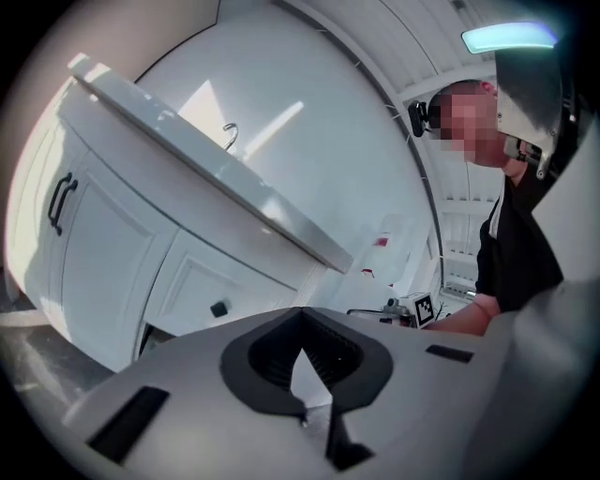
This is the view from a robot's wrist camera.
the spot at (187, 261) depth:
21.7 cm
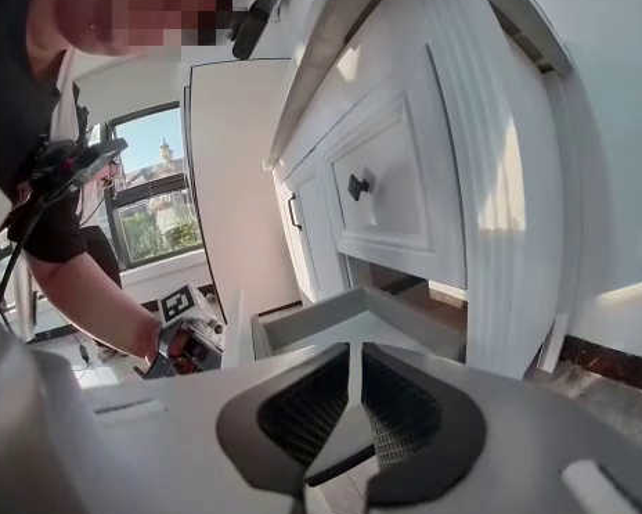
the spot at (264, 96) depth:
123.8 cm
